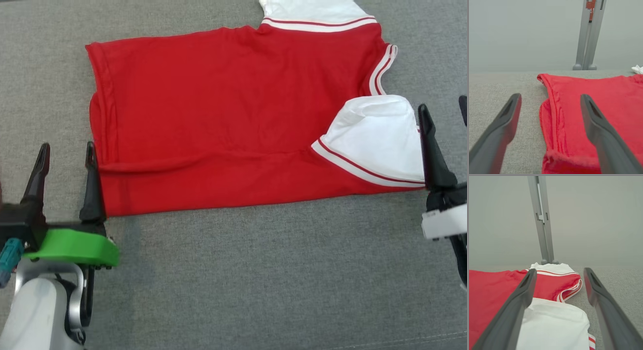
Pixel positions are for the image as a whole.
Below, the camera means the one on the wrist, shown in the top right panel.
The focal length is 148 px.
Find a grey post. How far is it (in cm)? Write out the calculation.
Position in the image: (590, 28)
Edges: (580, 26), (600, 29)
Size in the image = √((600 - 580)² + (29 - 26)²) = 20 px
Physical size ≈ 7.9 cm
Depth = focal length · physical size / size in the image = 148 · 7.9 / 20 = 58.5 cm
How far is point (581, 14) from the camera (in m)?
0.546
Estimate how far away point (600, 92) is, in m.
0.276
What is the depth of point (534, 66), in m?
0.664
